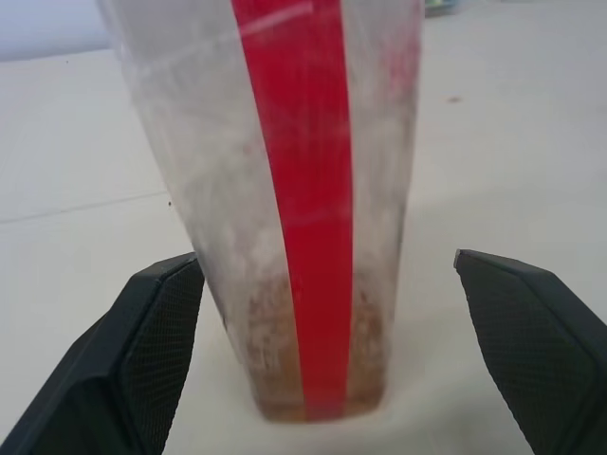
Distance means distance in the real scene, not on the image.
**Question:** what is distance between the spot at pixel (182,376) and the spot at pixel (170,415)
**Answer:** 0.8 cm

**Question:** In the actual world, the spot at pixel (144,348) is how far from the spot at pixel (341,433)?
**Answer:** 7.7 cm

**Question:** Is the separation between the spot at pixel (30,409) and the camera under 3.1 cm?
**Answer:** No

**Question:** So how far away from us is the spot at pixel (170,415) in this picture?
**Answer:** 7.3 cm

